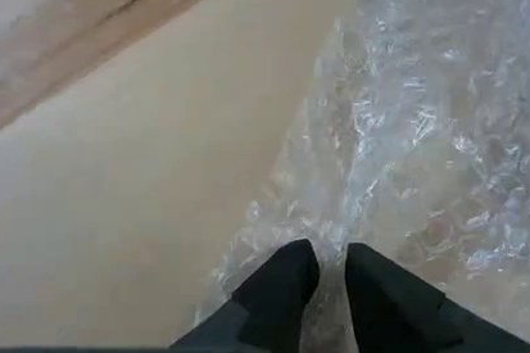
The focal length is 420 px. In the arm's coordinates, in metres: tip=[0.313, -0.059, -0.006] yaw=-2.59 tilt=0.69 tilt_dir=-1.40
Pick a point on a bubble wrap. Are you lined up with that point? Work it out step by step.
Bubble wrap: pixel (336, 216)
Where the gripper would land, going straight down: (324, 261)
Offset right in the picture: about 0.002 m
Offset up in the picture: about 0.012 m
Picture right, in the arm's axes = (cos(yaw), sin(yaw)) = (cos(-2.59), sin(-2.59)) = (-0.852, -0.524)
Picture up, in the arm's axes = (-sin(yaw), cos(yaw)) = (0.524, -0.852)
Move = offset right * picture right + offset up * picture up = 0.002 * (-0.852, -0.524) + 0.012 * (0.524, -0.852) = (0.005, -0.011) m
Goal = tip + move = (0.313, -0.059) + (0.005, -0.011) = (0.318, -0.070) m
Length of the move = sqrt(0.005^2 + (-0.011)^2) = 0.012 m
Lined up (within 0.02 m)? 0.012 < 0.02, so yes
